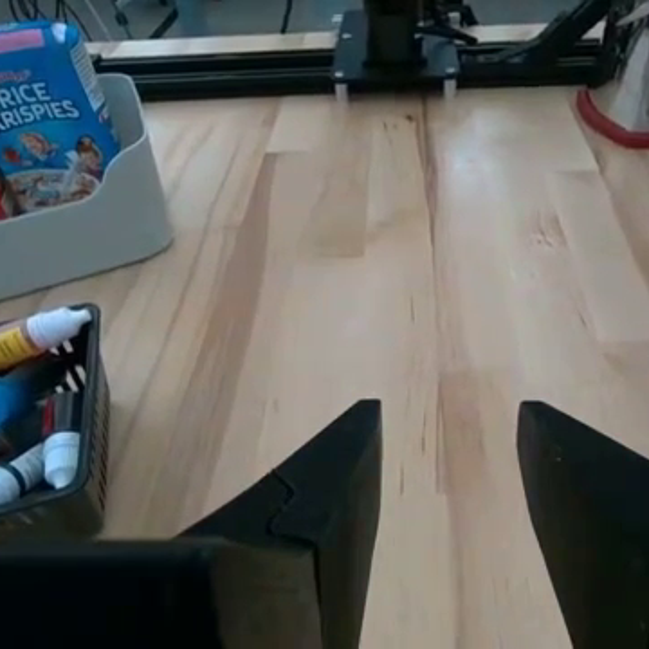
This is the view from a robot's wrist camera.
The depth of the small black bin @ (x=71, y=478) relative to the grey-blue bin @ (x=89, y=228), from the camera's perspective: closer.
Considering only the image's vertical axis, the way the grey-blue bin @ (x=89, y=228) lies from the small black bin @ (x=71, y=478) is up.
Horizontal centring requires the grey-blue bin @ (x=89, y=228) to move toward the right.
